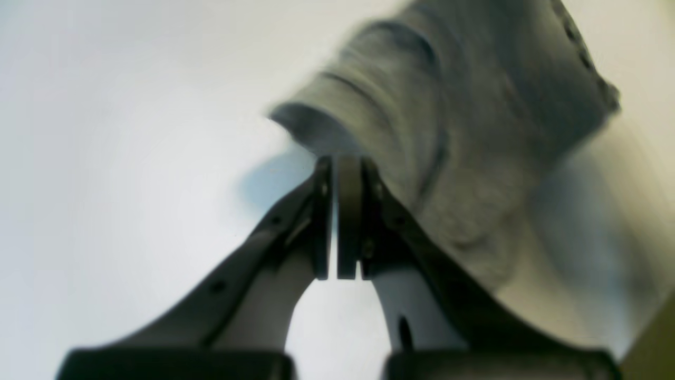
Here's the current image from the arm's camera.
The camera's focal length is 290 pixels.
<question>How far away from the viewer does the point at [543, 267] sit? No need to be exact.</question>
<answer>0.20 m</answer>
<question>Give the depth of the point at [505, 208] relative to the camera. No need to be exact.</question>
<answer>0.20 m</answer>
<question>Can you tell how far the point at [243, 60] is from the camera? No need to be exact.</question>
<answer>0.23 m</answer>
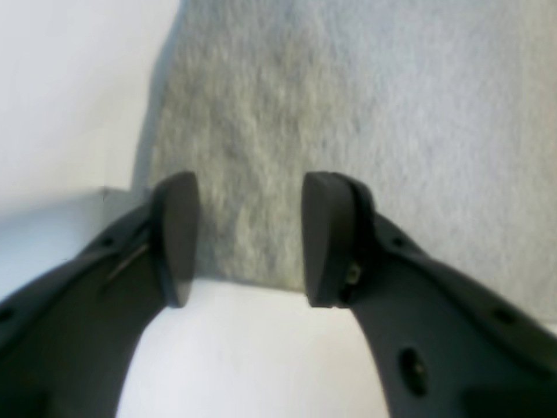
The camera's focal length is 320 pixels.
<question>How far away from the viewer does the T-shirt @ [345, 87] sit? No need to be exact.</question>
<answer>0.19 m</answer>
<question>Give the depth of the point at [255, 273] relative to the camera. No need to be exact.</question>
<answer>0.14 m</answer>
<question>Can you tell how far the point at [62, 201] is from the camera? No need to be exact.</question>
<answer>0.11 m</answer>
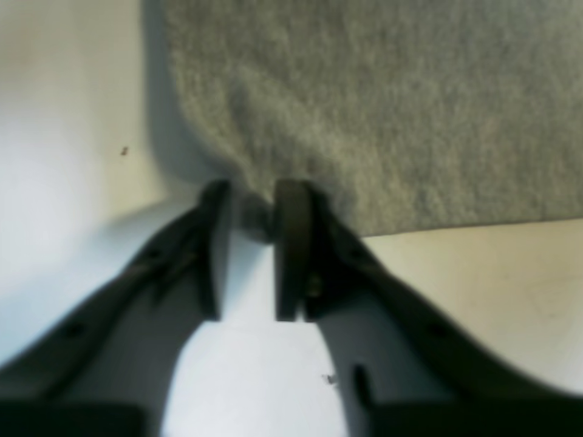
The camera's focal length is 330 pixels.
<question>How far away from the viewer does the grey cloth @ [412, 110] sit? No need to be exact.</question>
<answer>0.14 m</answer>
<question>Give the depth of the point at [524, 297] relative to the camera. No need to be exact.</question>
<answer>0.17 m</answer>
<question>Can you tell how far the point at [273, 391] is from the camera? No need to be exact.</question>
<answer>0.13 m</answer>
